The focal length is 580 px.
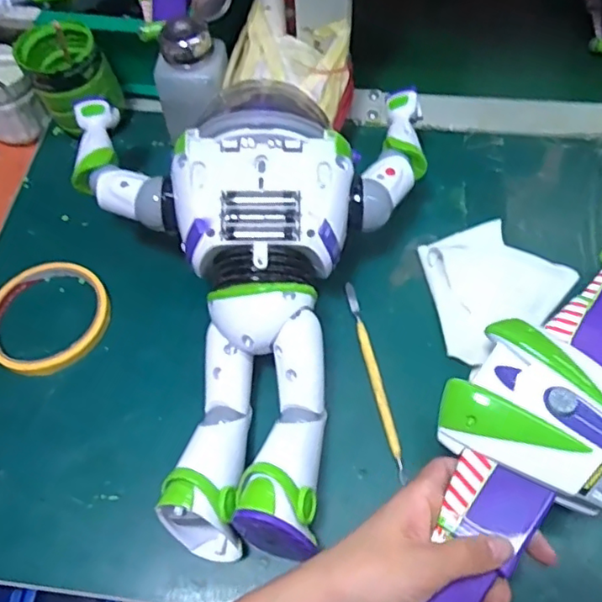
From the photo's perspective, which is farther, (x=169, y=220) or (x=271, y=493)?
(x=169, y=220)

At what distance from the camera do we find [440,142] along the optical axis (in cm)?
50.7

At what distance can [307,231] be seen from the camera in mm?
364

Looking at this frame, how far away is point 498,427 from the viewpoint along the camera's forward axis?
0.327m

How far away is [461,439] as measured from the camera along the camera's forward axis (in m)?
0.334

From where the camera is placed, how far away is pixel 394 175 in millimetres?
401

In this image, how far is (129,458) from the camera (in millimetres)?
382

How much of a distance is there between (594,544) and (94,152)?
0.410 m

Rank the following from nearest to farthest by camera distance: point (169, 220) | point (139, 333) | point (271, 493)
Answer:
point (271, 493) < point (169, 220) < point (139, 333)

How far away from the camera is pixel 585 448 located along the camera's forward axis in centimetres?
31.6

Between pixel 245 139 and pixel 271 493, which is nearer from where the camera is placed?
pixel 271 493

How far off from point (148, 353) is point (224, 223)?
0.396 ft

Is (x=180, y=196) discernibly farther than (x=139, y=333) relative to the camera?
No

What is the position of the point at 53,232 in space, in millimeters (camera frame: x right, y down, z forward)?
(-199, -55, 466)

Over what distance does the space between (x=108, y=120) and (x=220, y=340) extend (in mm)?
190

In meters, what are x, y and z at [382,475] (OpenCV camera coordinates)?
(0.052, 0.111, 0.369)

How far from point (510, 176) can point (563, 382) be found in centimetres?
21.7

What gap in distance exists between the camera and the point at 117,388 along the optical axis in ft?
1.333

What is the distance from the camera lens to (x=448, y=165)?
1.618 ft

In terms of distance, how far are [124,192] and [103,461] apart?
17.9 cm

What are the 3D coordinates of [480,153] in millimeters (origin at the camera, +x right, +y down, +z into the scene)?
(155, -127, 499)

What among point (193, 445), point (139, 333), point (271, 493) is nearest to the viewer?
point (271, 493)

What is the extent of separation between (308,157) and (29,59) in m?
0.261
